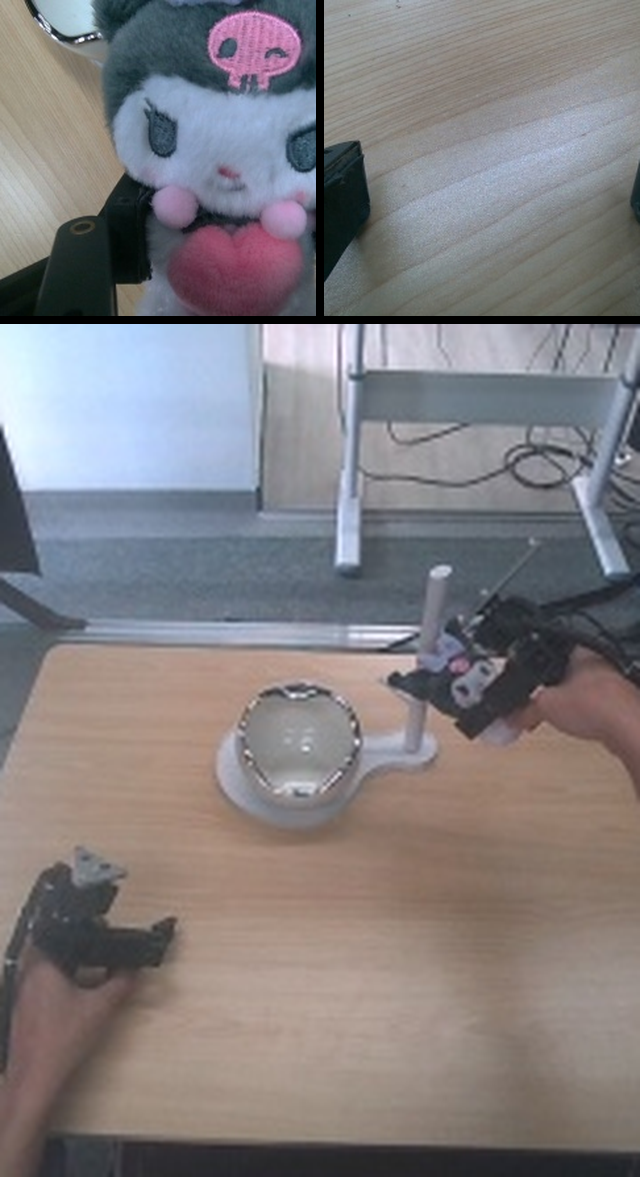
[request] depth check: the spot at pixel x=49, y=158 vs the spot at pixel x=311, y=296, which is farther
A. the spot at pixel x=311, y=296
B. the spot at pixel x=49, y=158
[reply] B
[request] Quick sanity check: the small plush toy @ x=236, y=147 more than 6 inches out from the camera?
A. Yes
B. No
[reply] B
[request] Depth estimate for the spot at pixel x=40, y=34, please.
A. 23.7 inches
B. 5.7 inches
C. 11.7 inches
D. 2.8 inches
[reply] C
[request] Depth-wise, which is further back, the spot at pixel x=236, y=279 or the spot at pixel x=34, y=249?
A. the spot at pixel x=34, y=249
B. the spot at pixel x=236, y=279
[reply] A
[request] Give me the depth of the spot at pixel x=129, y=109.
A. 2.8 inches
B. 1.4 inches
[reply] A
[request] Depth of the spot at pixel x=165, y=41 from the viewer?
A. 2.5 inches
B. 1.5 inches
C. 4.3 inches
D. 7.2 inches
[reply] A
